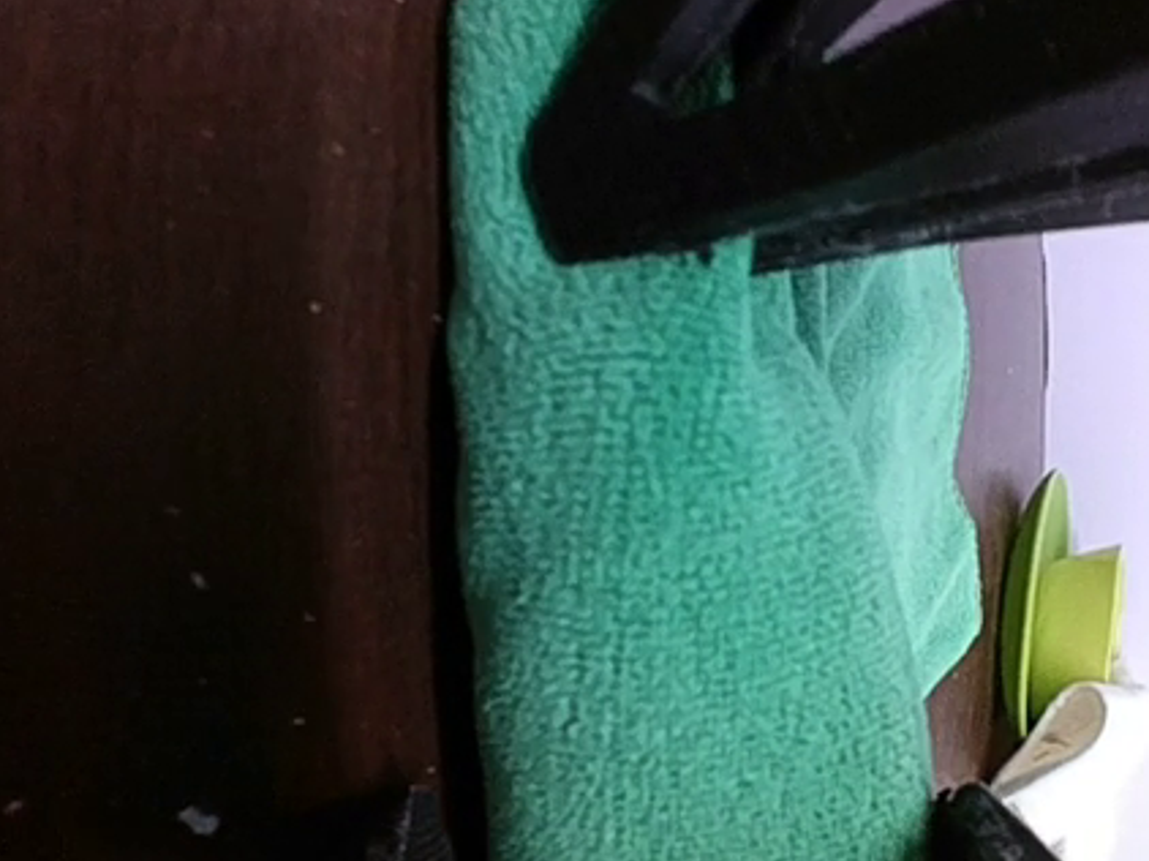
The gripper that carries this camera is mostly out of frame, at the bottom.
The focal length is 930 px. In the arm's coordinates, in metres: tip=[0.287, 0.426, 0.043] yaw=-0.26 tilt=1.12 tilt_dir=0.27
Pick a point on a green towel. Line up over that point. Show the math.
Green towel: at (722, 559)
Going straight down, the gripper lands at: (693, 837)
Error right in the image ≈ -0.004 m
Error up in the image ≈ 0.033 m
Image right, in the arm's axes = (cos(yaw), sin(yaw)) = (cos(-0.26), sin(-0.26)) = (0.966, -0.257)
Image up, in the arm's axes = (-sin(yaw), cos(yaw)) = (0.257, 0.966)
Move = error right × image right + error up × image up = -0.004 × (0.966, -0.257) + 0.033 × (0.257, 0.966) = (0.005, 0.033) m
Target = tip + move = (0.287, 0.426) + (0.005, 0.033) = (0.292, 0.459) m
Length of the move = √(0.005² + 0.033²) = 0.033 m
Already lined up (within 0.02 m)? 0.033 ≥ 0.02, so no
